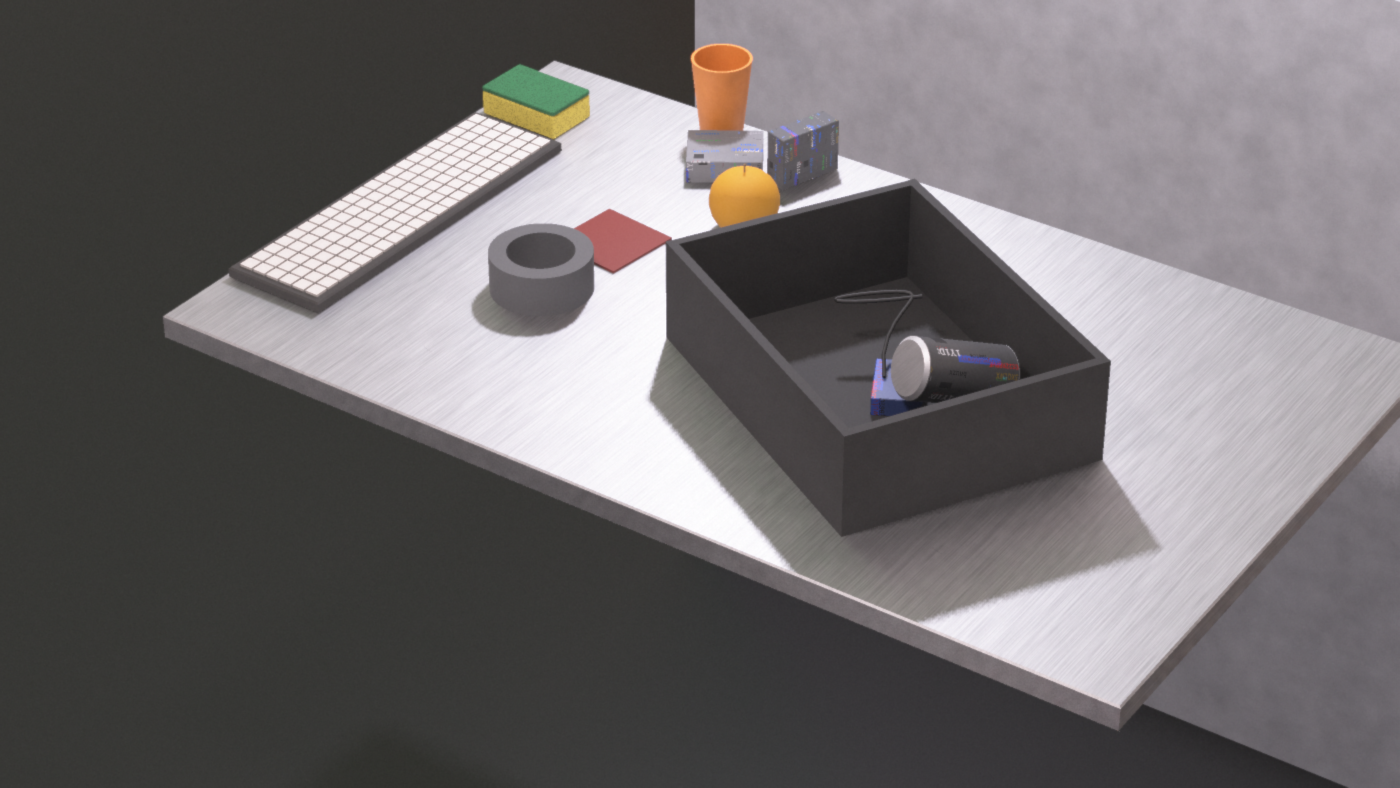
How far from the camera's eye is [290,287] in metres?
3.504

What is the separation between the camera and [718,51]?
12.410ft

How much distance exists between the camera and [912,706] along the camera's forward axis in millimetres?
4348

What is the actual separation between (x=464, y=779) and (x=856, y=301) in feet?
3.735

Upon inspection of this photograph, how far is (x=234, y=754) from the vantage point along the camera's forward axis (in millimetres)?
4267

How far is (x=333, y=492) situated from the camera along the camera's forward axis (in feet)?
15.616

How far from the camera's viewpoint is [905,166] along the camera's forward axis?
414.8 centimetres

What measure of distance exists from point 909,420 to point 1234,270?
0.947m

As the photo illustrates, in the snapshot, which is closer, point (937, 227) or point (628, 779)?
point (937, 227)

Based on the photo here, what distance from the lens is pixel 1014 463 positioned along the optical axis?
126.10 inches

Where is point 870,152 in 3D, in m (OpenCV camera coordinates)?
(0.221, -0.314, 4.171)

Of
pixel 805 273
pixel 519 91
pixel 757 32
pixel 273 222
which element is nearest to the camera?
pixel 805 273

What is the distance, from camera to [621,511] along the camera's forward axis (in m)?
3.201

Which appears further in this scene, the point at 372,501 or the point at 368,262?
the point at 372,501

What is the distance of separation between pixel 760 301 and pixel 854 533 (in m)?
0.401

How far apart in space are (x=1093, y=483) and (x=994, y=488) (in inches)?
4.00

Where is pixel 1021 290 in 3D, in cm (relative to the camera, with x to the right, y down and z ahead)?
(33.1, -10.6, 330.3)
